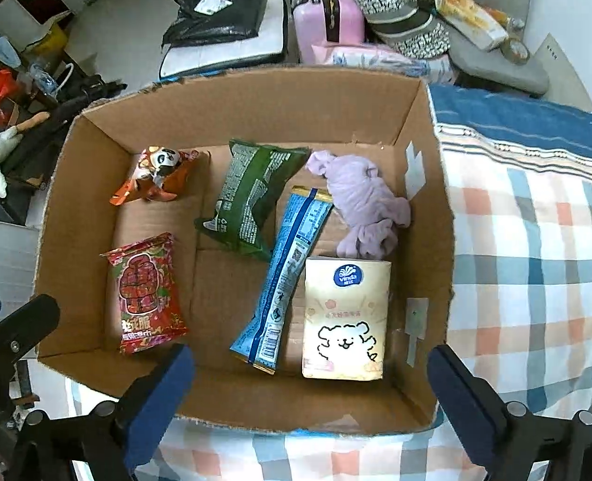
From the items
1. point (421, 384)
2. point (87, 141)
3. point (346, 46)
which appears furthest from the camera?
point (346, 46)

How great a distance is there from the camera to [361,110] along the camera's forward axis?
0.236 metres

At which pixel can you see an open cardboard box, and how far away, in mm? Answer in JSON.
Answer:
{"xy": [433, 209], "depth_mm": 182}

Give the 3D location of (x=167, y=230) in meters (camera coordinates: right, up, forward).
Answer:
(-0.137, 0.012, 0.288)

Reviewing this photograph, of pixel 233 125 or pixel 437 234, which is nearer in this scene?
pixel 437 234

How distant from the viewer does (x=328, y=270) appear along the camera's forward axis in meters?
0.205

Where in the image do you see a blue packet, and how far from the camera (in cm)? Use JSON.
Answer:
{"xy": [293, 271], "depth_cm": 24.5}

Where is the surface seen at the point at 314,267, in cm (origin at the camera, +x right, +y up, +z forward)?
(1.4, -1.9, 20.8)

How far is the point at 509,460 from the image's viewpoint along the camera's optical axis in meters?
0.040

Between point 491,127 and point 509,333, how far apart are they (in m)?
0.246

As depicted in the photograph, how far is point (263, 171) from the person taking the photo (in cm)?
24.4

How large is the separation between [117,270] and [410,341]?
276 mm

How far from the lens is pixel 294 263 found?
0.245 meters

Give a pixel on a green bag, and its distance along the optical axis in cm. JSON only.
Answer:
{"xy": [251, 194], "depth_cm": 23.6}

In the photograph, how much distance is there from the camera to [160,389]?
0.256ft

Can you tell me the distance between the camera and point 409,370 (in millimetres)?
191

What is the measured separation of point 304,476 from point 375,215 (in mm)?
255

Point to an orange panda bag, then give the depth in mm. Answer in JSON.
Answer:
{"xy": [156, 174], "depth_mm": 243}

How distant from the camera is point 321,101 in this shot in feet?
0.750

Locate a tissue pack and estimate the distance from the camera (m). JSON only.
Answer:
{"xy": [347, 319], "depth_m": 0.198}

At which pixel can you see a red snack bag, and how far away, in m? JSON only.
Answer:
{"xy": [143, 294], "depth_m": 0.247}

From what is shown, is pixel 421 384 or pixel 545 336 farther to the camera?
pixel 545 336

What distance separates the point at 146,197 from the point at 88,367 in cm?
18.5
